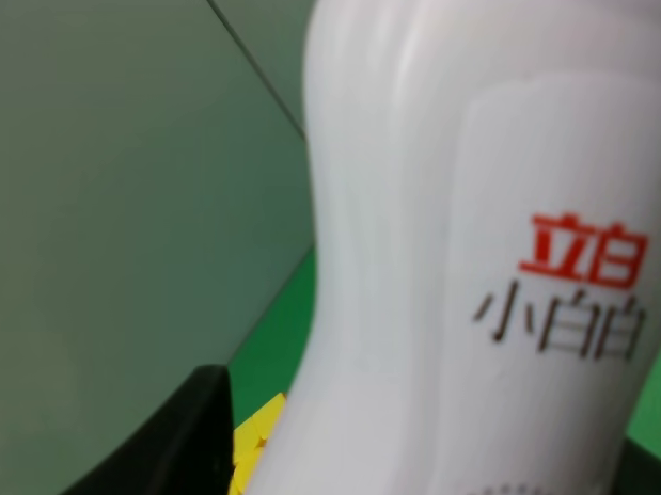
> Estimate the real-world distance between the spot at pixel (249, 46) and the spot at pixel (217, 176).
around 8.2 centimetres
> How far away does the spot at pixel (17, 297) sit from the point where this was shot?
around 35.0 centimetres
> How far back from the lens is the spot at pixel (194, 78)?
around 37.9 centimetres
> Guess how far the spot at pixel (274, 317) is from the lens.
around 45.7 centimetres
